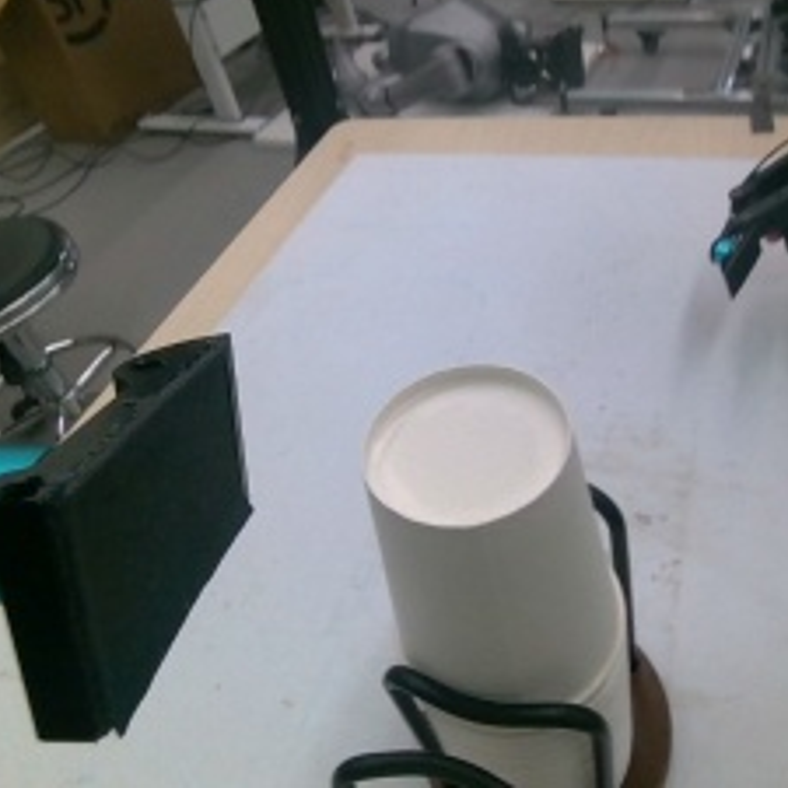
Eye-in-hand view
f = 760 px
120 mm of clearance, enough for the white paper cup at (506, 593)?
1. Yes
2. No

1. Yes

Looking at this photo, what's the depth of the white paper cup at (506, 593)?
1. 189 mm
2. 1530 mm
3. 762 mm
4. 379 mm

1. 189 mm

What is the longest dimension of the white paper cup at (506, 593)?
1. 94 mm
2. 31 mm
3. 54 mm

1. 94 mm

